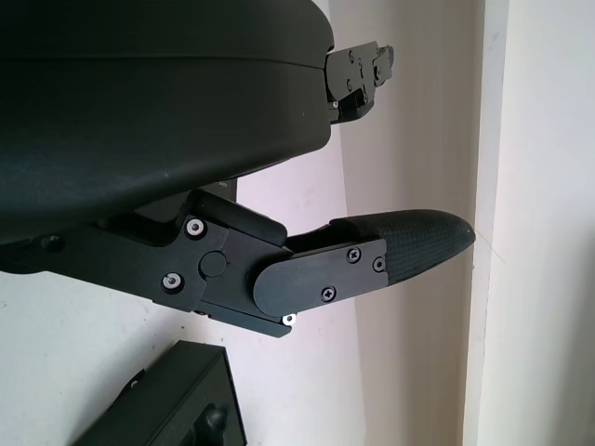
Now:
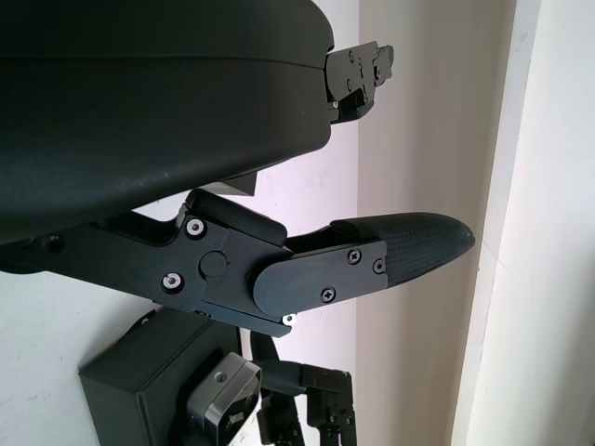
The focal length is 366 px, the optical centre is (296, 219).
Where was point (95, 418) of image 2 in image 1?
out of view
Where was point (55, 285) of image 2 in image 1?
[33, 372]
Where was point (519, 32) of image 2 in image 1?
[490, 30]
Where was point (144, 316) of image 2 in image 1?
[133, 378]
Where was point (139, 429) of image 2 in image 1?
out of view
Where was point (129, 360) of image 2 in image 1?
[120, 431]
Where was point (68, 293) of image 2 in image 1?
[48, 375]
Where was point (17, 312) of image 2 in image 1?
out of view
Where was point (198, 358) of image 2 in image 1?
[191, 417]
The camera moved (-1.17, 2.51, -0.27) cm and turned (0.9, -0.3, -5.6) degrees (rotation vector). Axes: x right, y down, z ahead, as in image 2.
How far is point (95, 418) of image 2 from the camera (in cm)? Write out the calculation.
Match in image 1: out of view, so can't triangulate
Depth ≈ 16.3 cm
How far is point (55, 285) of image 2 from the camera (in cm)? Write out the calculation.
Match in image 1: (33, 372)
Lens distortion: small
Without the rotation = (33, 372) rotated by (-0.9, 0.3, 5.6) degrees = (20, 352)
Disparity in y = 352 - 285 = 67 px
Pixels from centre = 352 - 219 = 133 px
Depth = (focal length × move down - pixels from centre × move ahead) / disparity = (366 × 2.51 - 133 × (-0.27)) / 67 = (918.66 - (-35.91)) / 67 = 954.57 / 67 = 14.2 cm
